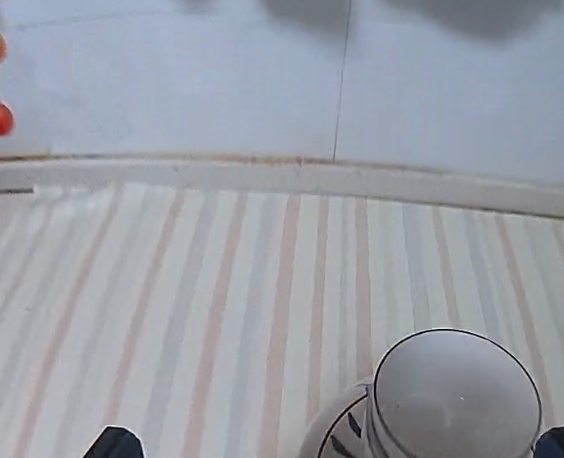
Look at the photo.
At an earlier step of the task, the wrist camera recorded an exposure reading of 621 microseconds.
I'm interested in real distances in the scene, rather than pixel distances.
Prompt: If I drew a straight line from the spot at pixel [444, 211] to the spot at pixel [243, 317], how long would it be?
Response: approximately 29.4 centimeters

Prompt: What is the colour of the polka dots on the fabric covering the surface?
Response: The fabric does not have polka dots; it has pink and blue-grey stripes.

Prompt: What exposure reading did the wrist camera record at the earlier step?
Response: The recorded exposure reading was 621 microseconds.

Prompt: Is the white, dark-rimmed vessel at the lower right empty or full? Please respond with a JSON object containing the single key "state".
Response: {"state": "empty"}

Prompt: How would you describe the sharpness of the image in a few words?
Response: Somewhat soft and slightly blurry

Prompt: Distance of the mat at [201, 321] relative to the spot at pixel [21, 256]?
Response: approximately 25.5 centimeters

